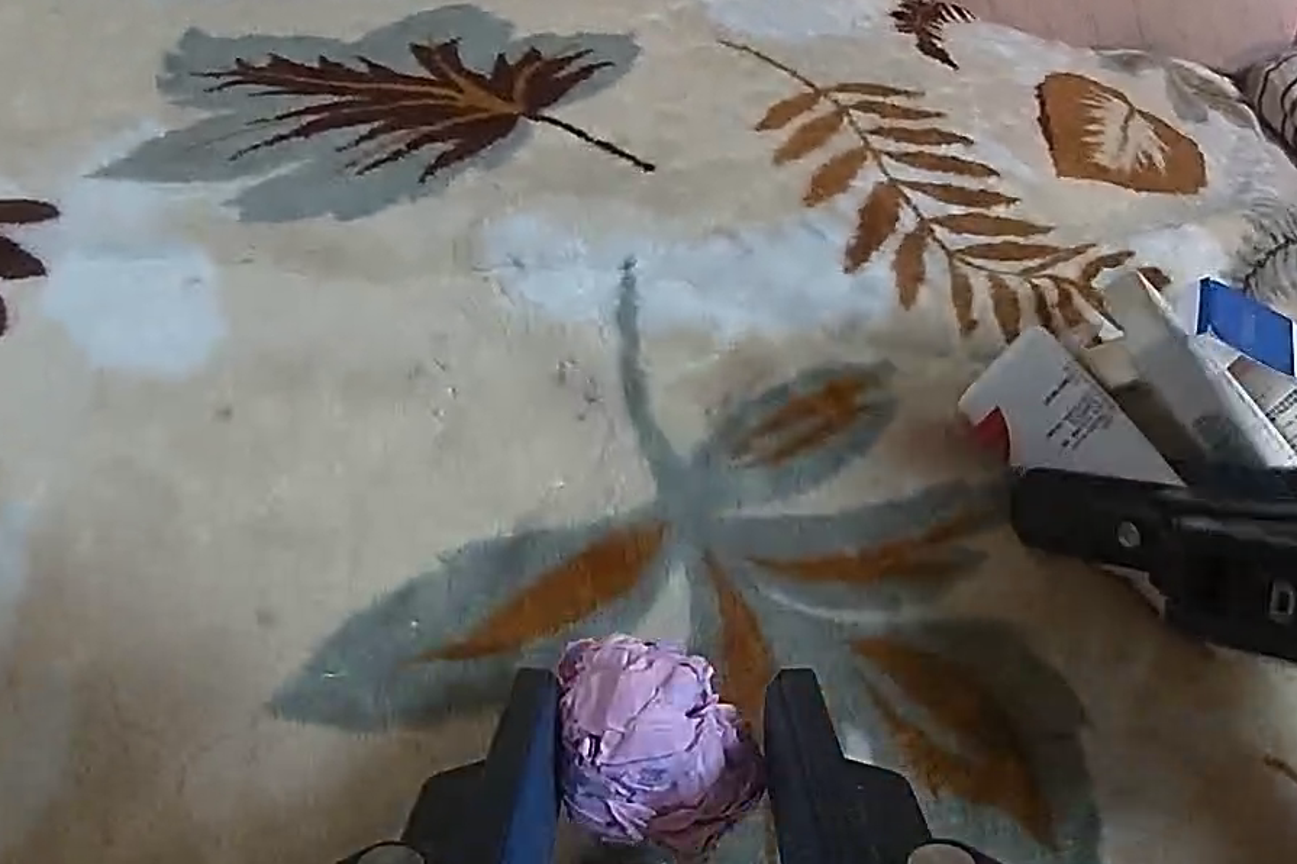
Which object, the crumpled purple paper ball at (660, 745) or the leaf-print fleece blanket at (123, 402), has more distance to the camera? leaf-print fleece blanket
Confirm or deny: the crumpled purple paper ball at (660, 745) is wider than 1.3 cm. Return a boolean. true
